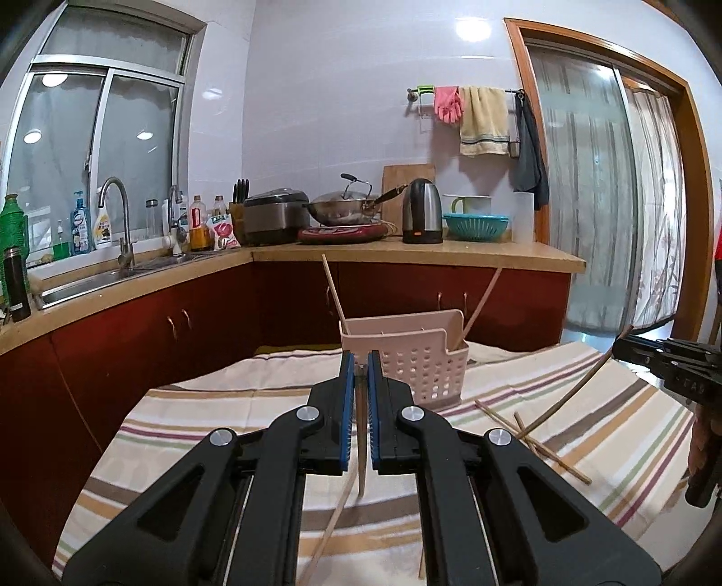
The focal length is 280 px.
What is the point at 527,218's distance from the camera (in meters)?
0.94

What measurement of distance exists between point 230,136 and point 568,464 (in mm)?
2024

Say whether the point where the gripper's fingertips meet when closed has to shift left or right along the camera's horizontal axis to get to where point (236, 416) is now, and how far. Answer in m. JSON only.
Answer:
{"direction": "left", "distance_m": 0.200}

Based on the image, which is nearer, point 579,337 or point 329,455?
point 329,455

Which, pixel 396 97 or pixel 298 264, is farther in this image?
pixel 396 97

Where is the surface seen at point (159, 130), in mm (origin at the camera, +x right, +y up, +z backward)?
(-1156, 925, -1073)

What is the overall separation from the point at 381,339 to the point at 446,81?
137.1 cm

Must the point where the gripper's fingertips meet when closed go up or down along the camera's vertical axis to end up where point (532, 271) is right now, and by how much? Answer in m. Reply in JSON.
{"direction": "up", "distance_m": 0.091}

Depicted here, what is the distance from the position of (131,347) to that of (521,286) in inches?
42.37

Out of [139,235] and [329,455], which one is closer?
[329,455]

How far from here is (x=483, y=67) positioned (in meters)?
0.95

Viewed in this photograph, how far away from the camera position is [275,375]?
0.52 m

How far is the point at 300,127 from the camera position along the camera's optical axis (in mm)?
1375

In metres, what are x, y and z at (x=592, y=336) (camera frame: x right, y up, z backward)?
(1.511, -0.295, -1.339)

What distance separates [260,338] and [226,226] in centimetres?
54.0

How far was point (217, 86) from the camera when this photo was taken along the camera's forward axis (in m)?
1.20

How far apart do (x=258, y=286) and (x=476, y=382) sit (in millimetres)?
854

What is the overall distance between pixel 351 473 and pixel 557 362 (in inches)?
18.94

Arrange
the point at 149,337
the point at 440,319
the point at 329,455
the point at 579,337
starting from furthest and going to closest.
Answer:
the point at 579,337 > the point at 149,337 > the point at 440,319 > the point at 329,455

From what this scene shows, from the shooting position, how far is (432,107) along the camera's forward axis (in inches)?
43.14

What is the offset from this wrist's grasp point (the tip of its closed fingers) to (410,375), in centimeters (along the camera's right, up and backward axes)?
(6.8, -8.2, -23.8)

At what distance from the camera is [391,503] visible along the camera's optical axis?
23.9 cm

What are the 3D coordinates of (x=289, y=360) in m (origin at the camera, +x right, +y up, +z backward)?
(-0.161, -0.153, -0.587)

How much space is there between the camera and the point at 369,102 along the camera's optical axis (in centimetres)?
121.2

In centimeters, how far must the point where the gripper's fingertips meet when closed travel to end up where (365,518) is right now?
22.5

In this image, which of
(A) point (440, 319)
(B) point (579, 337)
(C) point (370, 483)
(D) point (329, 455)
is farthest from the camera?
(B) point (579, 337)

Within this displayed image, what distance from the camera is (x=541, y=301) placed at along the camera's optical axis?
0.69 metres
